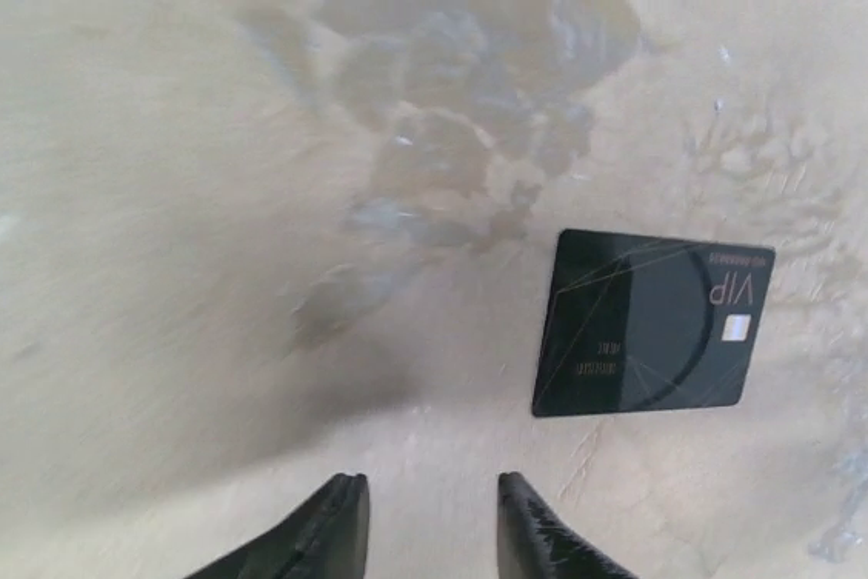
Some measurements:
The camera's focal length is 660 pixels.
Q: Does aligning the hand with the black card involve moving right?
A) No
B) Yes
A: B)
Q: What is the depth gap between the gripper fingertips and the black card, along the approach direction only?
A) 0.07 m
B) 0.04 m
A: A)
